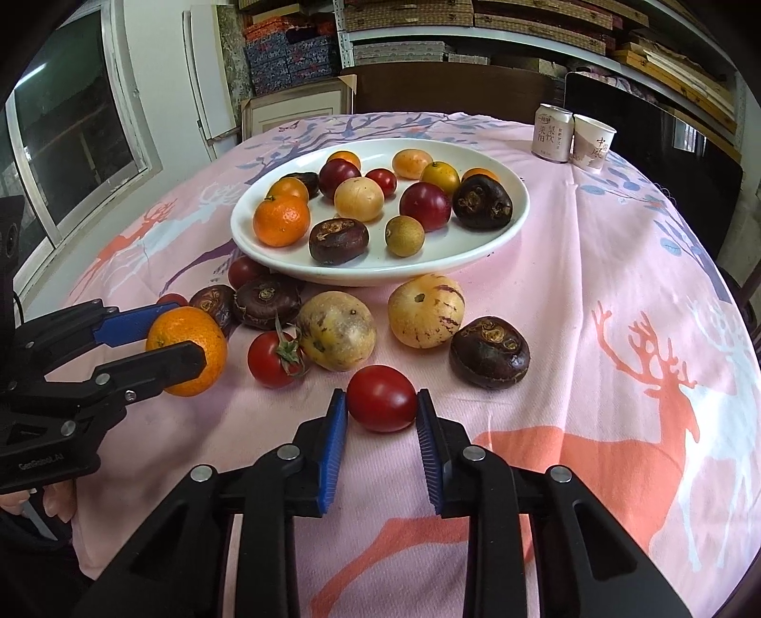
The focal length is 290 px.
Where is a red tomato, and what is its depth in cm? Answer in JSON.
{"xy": [381, 398], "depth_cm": 11.4}
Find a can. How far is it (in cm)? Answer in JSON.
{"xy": [553, 123], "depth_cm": 30.1}
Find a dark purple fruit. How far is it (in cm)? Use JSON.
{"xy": [490, 355], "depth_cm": 13.0}
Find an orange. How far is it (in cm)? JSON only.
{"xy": [281, 219], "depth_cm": 19.3}
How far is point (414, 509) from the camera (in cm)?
10.5
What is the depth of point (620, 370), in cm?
13.2
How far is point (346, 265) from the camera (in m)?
0.197
